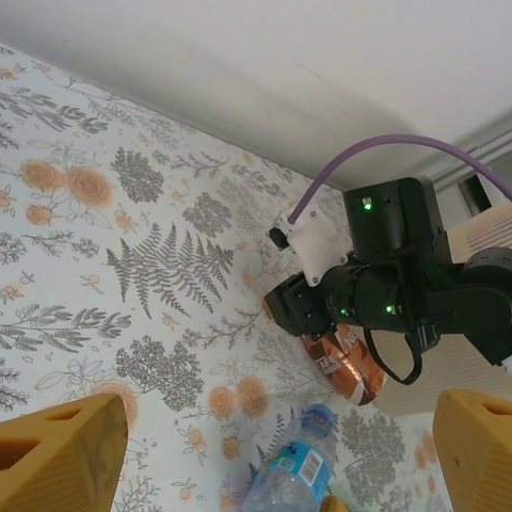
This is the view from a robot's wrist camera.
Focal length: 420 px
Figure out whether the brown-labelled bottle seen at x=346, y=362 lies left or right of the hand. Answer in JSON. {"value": "right"}
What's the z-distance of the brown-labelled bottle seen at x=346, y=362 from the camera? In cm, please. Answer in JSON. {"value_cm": 45.4}
